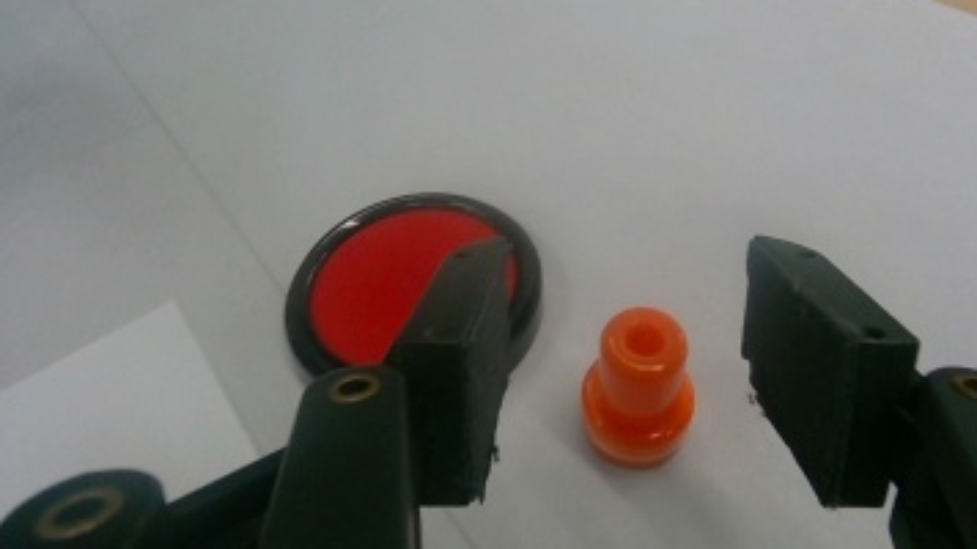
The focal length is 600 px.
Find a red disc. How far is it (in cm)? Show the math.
Location: (377, 273)
Endpoints: (321, 344), (446, 209)
Span in the image = √((446 − 321)² + (344 − 209)²) = 184 px
True span ≈ 5.2 cm
Distance = focal length × true span / span in the image = 600 × 5.2 / 184 = 17.0 cm
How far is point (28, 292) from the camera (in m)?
0.180
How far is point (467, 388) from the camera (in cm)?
7.4
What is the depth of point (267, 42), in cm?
27.0
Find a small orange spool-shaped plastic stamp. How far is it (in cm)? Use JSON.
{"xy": [638, 385], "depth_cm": 12.1}
